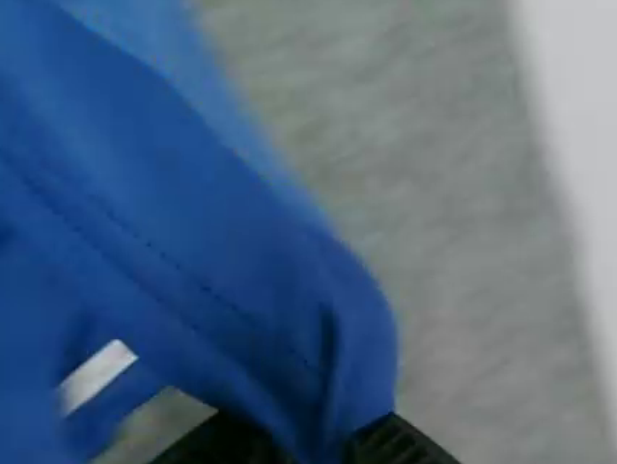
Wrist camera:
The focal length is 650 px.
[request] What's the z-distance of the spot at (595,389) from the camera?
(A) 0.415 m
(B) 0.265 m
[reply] A
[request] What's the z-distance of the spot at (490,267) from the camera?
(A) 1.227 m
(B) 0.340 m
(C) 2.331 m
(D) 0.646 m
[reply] B
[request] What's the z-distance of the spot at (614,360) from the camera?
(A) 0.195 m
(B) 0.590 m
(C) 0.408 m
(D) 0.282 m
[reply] C
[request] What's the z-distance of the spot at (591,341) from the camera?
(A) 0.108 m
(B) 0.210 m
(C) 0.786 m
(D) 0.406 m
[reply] D
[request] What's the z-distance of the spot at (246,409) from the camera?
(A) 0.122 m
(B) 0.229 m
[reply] A
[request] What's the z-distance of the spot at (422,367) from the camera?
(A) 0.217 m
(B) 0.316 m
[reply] B
